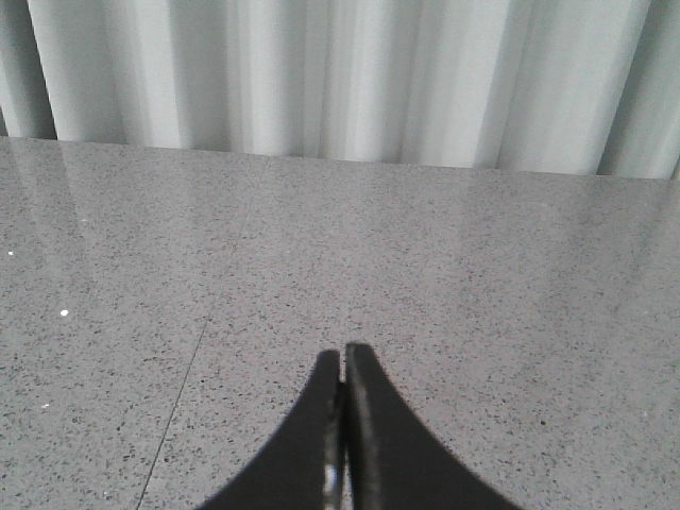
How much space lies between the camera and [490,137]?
0.70 metres

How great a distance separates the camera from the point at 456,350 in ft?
1.30

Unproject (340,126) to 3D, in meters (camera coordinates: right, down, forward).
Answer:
(0.005, -0.155, 0.702)

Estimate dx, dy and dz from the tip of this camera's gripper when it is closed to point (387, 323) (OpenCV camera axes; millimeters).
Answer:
(37, 32, 301)

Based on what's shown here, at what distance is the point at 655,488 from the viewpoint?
307mm

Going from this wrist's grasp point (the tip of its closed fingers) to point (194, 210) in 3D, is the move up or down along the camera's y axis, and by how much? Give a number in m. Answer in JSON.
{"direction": "up", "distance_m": 0.066}

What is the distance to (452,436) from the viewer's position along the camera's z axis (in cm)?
32.9

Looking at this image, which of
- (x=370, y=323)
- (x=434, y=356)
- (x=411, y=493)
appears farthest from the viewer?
(x=370, y=323)

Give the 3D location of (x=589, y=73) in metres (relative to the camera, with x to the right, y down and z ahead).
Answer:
(0.308, -0.206, 0.644)

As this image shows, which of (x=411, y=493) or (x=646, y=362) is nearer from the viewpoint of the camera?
(x=411, y=493)

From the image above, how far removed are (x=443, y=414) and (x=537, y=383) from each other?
0.260ft

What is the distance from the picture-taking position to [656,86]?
66.2 centimetres

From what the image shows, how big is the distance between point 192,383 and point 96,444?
0.07m

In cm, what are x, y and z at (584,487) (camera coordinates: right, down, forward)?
(14.4, 14.1, 30.6)

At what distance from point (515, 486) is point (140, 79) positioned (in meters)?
0.61

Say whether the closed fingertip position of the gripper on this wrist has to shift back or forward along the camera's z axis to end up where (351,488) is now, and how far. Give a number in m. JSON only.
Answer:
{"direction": "back", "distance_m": 0.020}

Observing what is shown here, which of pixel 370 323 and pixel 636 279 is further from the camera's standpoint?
pixel 636 279

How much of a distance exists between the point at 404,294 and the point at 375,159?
306 mm

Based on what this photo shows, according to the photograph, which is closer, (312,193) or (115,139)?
(312,193)

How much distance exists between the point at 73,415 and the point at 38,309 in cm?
12.0

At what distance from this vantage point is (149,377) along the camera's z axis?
35.5cm

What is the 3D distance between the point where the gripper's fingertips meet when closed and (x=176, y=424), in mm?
245

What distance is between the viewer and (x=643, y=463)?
12.67 inches

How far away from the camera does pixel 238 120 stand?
70.7cm

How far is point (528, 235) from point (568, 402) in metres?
0.23

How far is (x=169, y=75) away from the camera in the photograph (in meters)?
0.64

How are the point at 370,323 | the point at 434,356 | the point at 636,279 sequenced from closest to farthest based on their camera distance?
the point at 434,356 → the point at 370,323 → the point at 636,279
